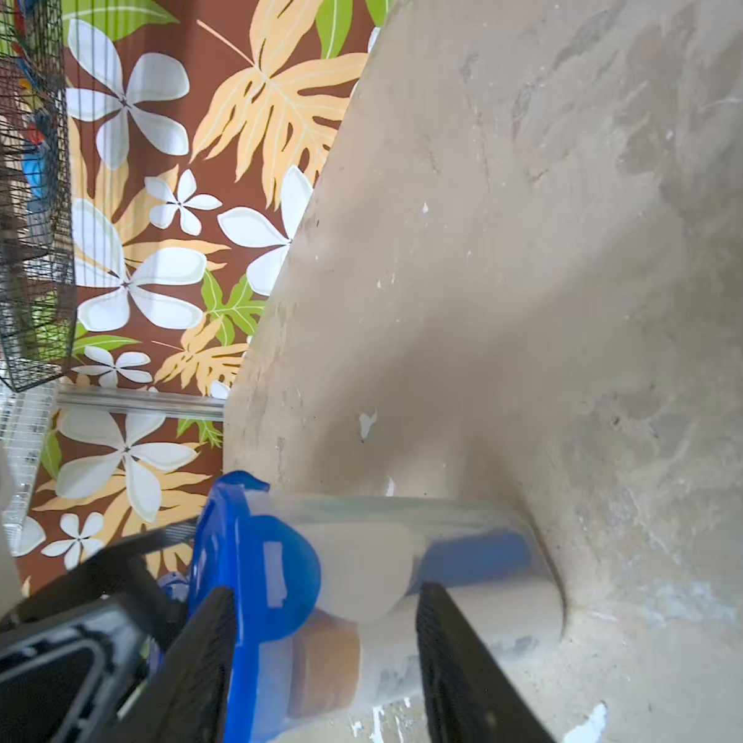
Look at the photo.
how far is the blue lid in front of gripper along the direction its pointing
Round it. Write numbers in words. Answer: Three centimetres.
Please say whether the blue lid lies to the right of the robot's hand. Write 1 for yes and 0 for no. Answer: 0
